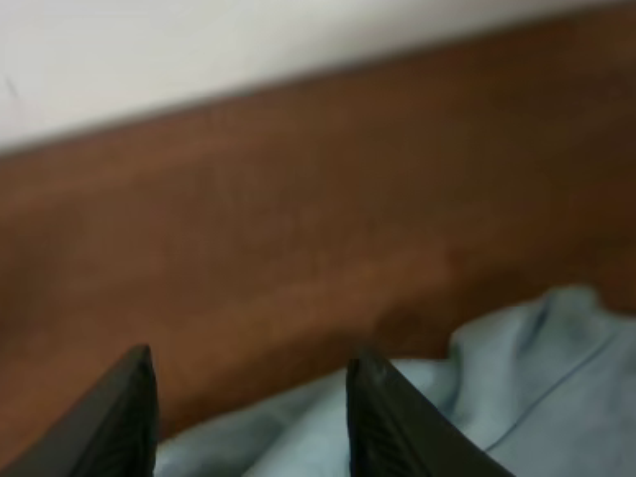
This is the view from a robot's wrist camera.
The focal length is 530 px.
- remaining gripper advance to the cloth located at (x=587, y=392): 6.5 cm
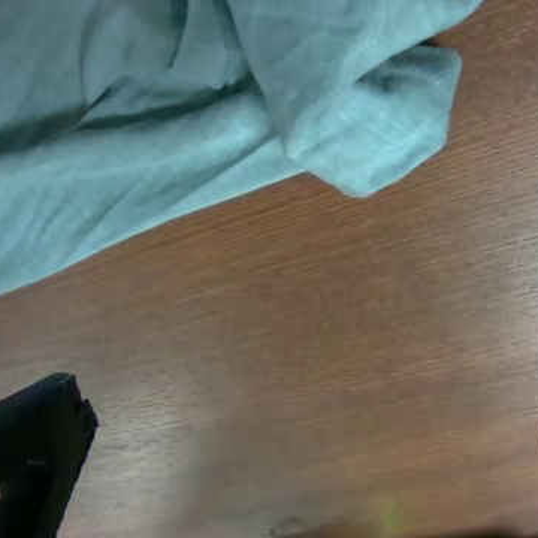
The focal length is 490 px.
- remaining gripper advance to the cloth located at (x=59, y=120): 16.2 cm
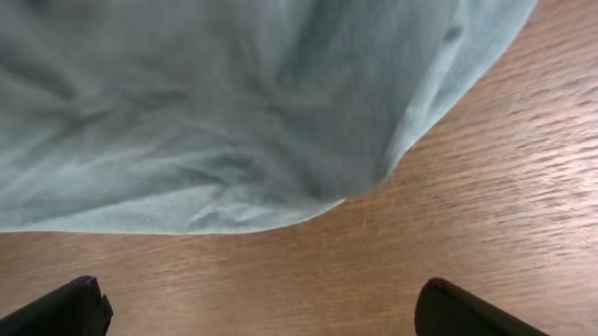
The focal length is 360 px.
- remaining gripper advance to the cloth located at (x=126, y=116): 6.1 cm
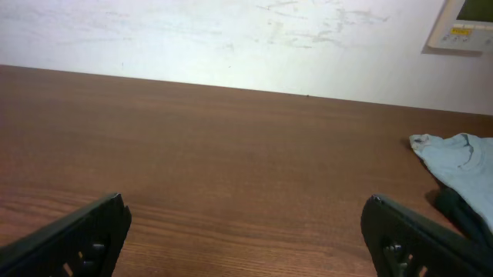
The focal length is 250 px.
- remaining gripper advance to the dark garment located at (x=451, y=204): 19.3 cm
